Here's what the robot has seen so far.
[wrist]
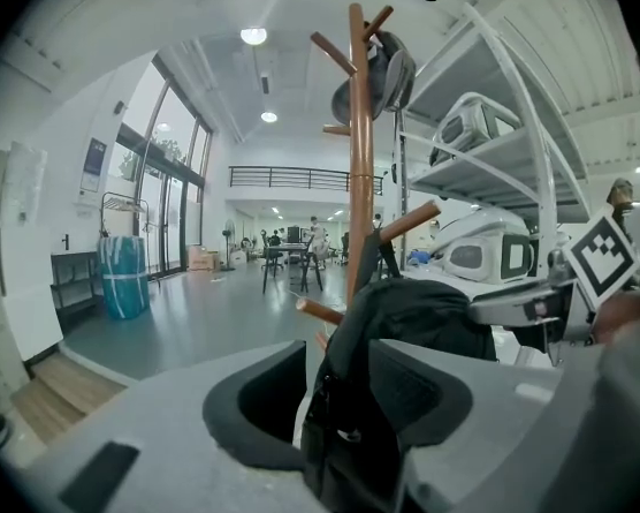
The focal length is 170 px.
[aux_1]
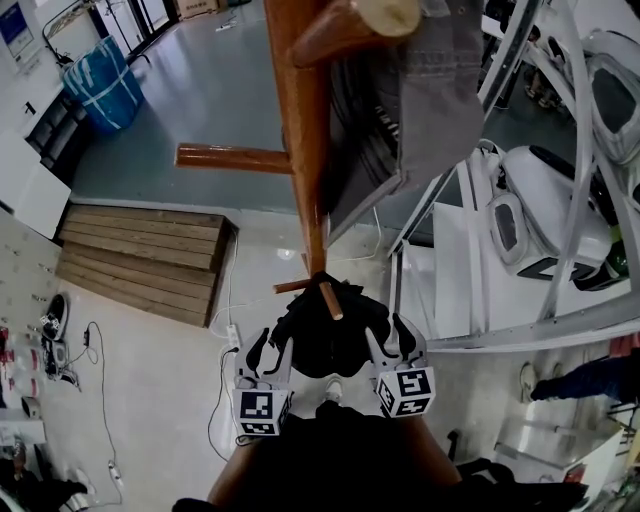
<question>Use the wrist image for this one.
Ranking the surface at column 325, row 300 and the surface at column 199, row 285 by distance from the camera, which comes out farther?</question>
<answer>Comparing the surface at column 325, row 300 with the surface at column 199, row 285, the object at greater depth is the surface at column 199, row 285.</answer>
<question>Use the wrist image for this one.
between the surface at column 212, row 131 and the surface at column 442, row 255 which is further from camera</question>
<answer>When the surface at column 212, row 131 and the surface at column 442, row 255 are compared by camera distance, the farther is the surface at column 212, row 131.</answer>
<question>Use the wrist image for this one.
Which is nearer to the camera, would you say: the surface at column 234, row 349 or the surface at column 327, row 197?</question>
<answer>Between the surface at column 327, row 197 and the surface at column 234, row 349, the nearer to the camera turns out to be the surface at column 234, row 349.</answer>
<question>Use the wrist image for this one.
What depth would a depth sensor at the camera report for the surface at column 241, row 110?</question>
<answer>The surface at column 241, row 110 lies at roughly 3.93m from the camera.</answer>
